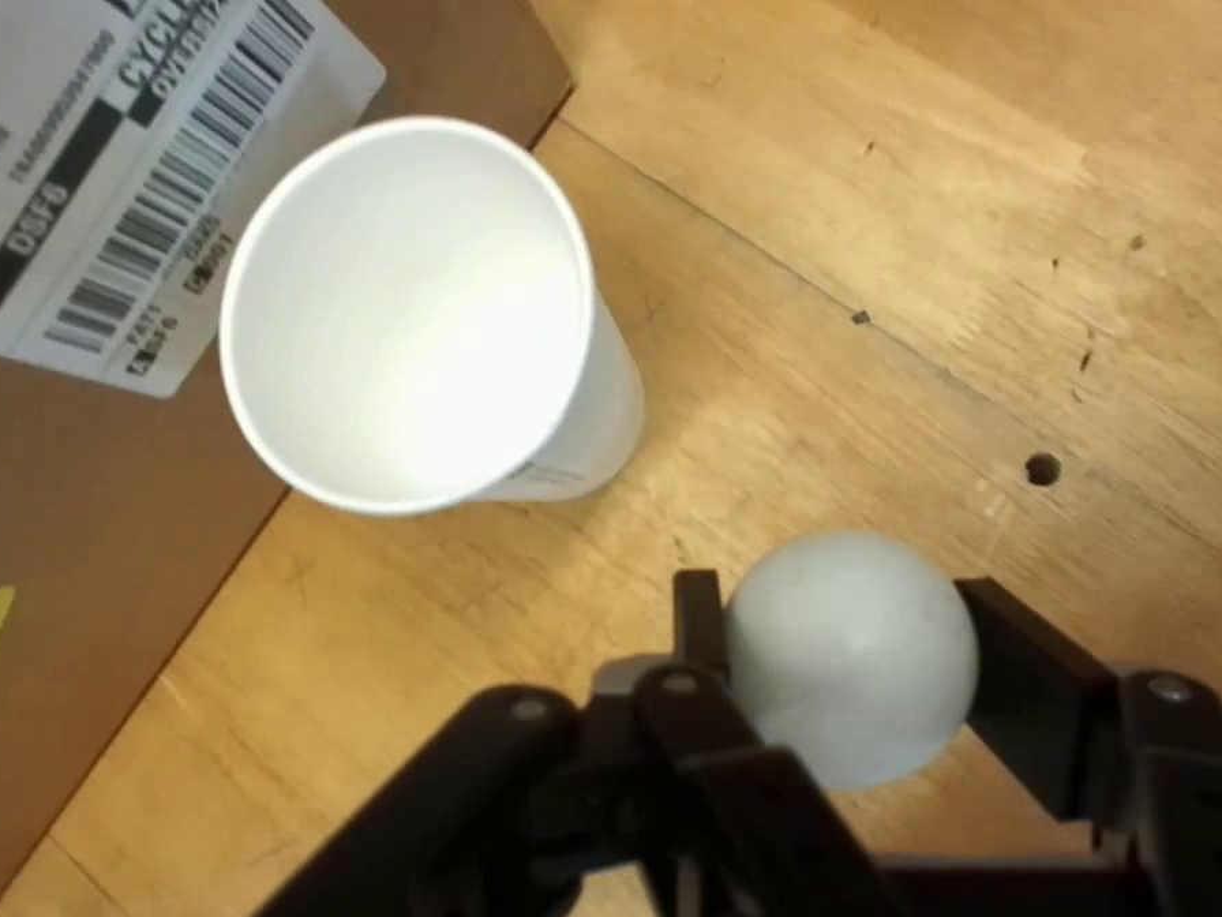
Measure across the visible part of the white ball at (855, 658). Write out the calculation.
Actual span: about 3.8 cm
Edges: (747, 572), (951, 734)
Span in pixels = sqrt((951 - 747)^2 + (734 - 572)^2) = 260 px
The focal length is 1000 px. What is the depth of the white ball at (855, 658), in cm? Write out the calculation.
Distance = focal length * actual span / span in pixels = 1000 * 3.8 / 260 = 14.6 cm
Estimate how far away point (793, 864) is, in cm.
8.7
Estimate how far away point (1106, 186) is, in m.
0.290
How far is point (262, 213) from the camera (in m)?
0.222
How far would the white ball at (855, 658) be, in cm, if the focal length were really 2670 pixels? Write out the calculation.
Distance = focal length * actual span / span in pixels = 2670 * 3.8 / 260 = 39.0 cm
